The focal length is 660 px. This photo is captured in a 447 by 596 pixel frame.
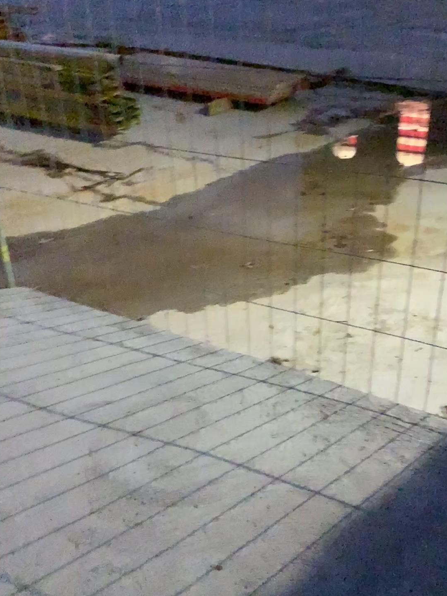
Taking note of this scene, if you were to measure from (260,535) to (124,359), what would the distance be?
42.5 inches

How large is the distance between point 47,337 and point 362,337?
58.1 inches

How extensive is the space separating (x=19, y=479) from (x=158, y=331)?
101cm

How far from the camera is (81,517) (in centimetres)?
192

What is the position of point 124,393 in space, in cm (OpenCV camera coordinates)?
(-37, 36, 246)

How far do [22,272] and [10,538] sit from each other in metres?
2.24

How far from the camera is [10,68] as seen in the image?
2.85m

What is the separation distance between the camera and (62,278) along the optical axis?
3.84 metres

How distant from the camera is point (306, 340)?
10.4 ft

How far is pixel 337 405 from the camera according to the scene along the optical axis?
230 centimetres

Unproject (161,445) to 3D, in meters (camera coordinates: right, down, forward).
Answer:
(-0.21, 0.49, 2.18)

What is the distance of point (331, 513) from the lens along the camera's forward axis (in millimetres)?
1858

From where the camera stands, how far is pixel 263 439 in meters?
2.17

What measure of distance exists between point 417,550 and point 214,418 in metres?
0.84

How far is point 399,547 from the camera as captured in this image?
5.68 feet

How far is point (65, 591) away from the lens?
1.70 m

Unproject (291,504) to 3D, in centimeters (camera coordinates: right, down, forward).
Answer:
(20, 61, 190)
